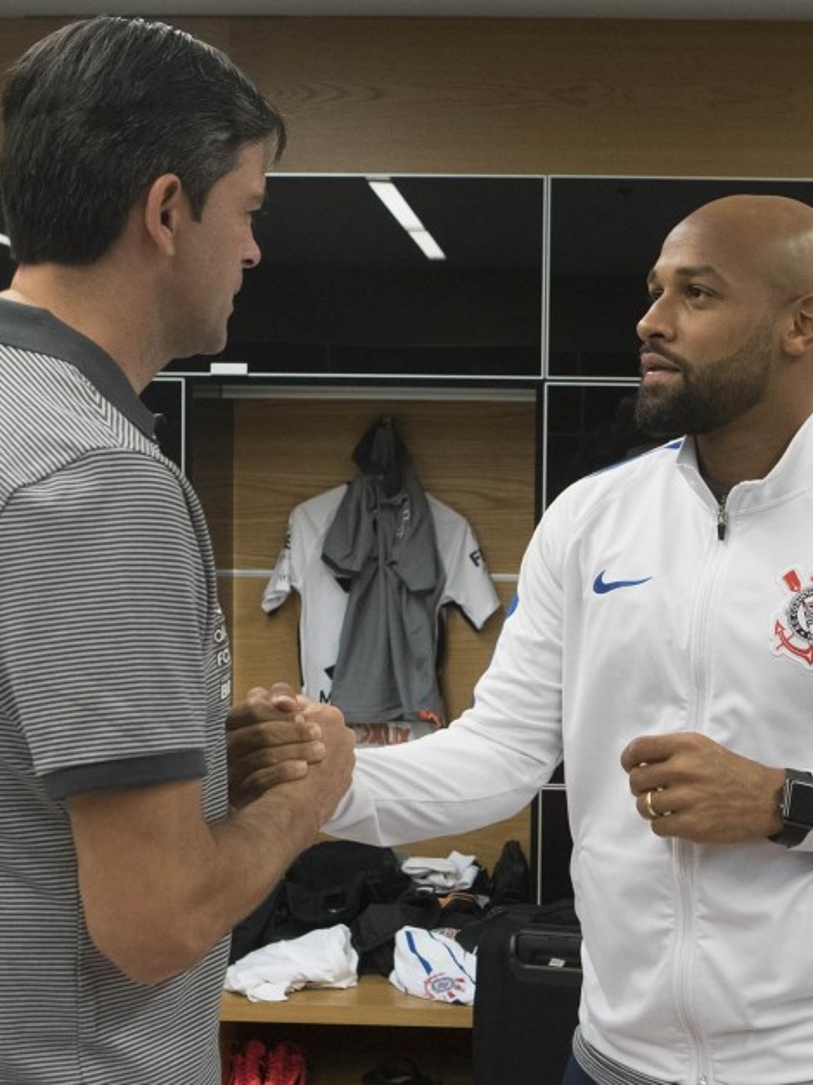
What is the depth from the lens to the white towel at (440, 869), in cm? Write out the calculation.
Edges: (404, 874), (479, 865)
Real size parallel to the image plane ≈ 21.3 cm
Apparent size = √((479 - 404)² + (874 - 865)²) = 76 px
Focal length ≈ 1310 px
Depth = focal length × real size / apparent size = 1310 × 21.3 / 76 = 367.1 cm
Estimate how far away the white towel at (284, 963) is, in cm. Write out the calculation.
Edges: (224, 984), (357, 953)
Real size parallel to the image plane ≈ 34.3 cm
Apparent size = √((357 - 224)² + (984 - 953)²) = 137 px
Depth = focal length × real size / apparent size = 1310 × 34.3 / 137 = 328.0 cm
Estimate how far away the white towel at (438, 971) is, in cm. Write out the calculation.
Edges: (393, 959), (476, 972)
Real size parallel to the image plane ≈ 21.2 cm
Apparent size = √((476 - 393)² + (972 - 959)²) = 84 px
Depth = focal length × real size / apparent size = 1310 × 21.2 / 84 = 330.6 cm
